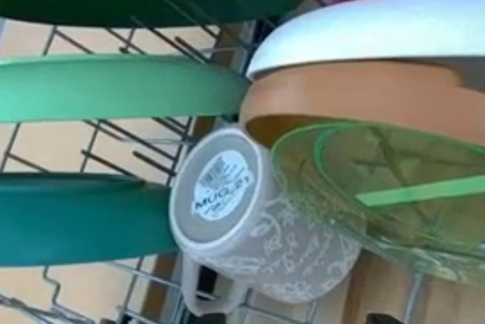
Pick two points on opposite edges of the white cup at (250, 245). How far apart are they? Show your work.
True size ≈ 12.0 cm
Opposite edges: (178, 173), (306, 301)
Apparent size = √((306 − 178)² + (301 − 173)²) = 181 px
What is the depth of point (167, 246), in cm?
36.3
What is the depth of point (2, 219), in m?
0.328
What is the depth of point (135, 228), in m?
0.349
